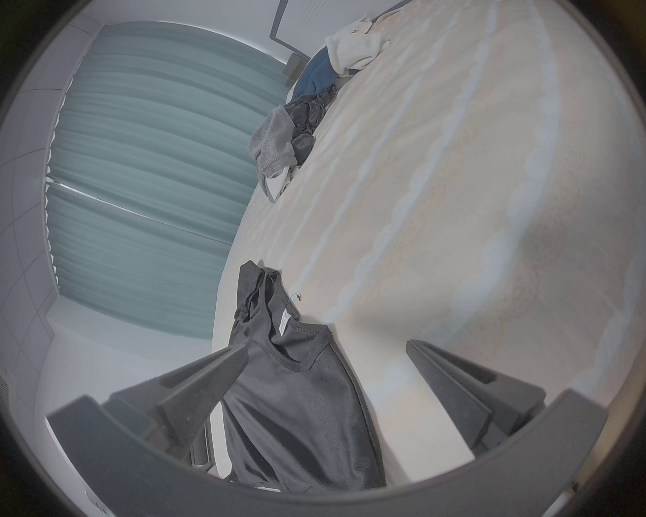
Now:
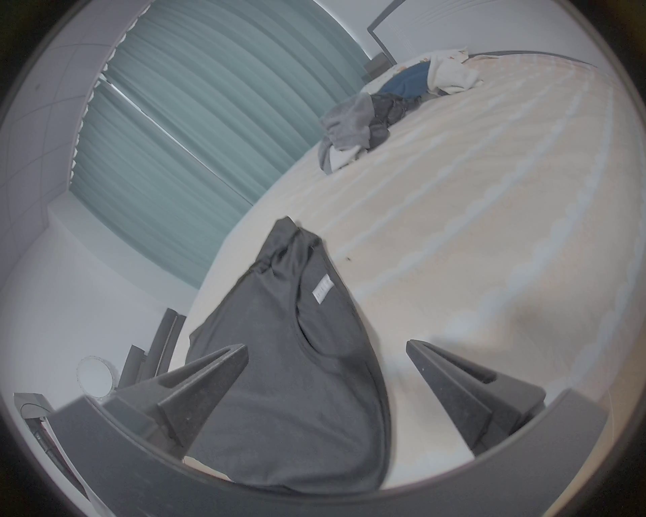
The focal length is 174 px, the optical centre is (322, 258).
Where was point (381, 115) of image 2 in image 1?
[301, 122]
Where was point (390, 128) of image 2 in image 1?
[314, 132]
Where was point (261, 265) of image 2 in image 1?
[241, 314]
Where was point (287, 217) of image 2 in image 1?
[249, 261]
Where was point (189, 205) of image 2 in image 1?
[175, 266]
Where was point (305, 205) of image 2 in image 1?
[263, 241]
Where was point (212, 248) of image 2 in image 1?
[212, 298]
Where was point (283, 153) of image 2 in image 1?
[240, 186]
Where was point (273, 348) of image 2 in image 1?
[268, 393]
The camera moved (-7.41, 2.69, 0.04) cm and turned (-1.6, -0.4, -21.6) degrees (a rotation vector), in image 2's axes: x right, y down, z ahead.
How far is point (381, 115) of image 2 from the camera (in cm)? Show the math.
In image 1: (301, 122)
Lens distortion: too large to triangulate
Depth by eye ≈ 37.6 cm
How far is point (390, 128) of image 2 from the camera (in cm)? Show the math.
In image 1: (314, 132)
Lens distortion: too large to triangulate
Depth by eye ≈ 38.2 cm
